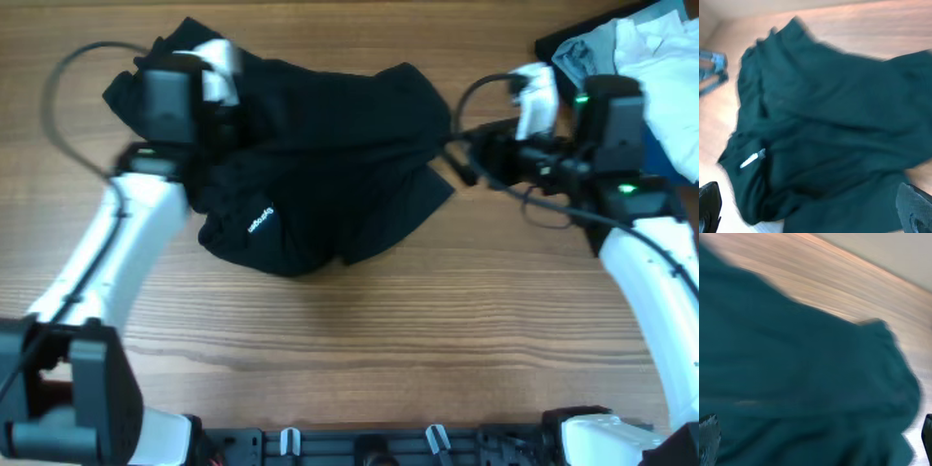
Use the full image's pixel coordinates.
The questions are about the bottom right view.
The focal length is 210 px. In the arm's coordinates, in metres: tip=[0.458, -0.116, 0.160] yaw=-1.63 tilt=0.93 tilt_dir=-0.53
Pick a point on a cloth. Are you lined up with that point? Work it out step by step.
Cloth: at (777, 362)
Spot straight below the gripper: (741, 422)
Gap right in the picture ~ 0.035 m
Gap up in the picture ~ 0.074 m
Picture right, in the arm's axes = (cos(yaw), sin(yaw)) = (cos(-1.63), sin(-1.63)) = (-0.059, -0.998)
Picture up, in the arm's axes = (-sin(yaw), cos(yaw)) = (0.998, -0.059)
Move = gap right * picture right + gap up * picture up = 0.035 * (-0.059, -0.998) + 0.074 * (0.998, -0.059) = (0.072, -0.039) m
Goal = tip + move = (0.458, -0.116) + (0.072, -0.039) = (0.530, -0.155) m
Length of the move = sqrt(0.072**2 + (-0.039)**2) = 0.082 m
Lined up (within 0.02 m)? 0.082 >= 0.02, so no
